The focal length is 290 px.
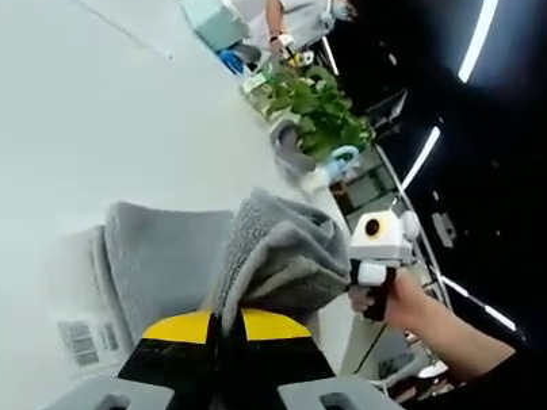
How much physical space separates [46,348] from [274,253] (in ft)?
0.376

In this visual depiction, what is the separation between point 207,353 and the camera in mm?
78

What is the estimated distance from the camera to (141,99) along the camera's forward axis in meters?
0.265

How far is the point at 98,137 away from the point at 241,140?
0.372 meters

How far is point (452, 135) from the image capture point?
11.052 ft

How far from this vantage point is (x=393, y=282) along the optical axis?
1.022 ft

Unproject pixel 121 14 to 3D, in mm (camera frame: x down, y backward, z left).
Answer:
(-276, -303, 214)

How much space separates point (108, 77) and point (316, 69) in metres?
0.785

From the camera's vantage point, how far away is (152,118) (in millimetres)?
270

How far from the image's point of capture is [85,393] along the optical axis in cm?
4.6

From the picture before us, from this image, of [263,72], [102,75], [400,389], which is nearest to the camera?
[102,75]

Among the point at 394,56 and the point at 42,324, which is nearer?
the point at 42,324

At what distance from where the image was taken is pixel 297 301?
13.9cm

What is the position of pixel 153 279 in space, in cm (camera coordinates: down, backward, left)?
(4.3, -14.6, 6.5)

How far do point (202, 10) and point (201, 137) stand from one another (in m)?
0.561

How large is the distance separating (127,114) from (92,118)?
5.2cm

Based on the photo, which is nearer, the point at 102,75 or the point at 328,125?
the point at 102,75

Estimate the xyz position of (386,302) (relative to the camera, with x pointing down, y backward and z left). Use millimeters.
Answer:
(124, -329, -145)

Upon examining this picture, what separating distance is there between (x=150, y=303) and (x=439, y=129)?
4444 mm

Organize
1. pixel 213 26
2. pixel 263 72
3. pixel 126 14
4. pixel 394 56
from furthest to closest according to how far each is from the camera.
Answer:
pixel 394 56, pixel 263 72, pixel 213 26, pixel 126 14

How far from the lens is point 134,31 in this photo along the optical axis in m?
0.321

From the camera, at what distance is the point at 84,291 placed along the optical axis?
4.74 inches

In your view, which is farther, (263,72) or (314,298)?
(263,72)
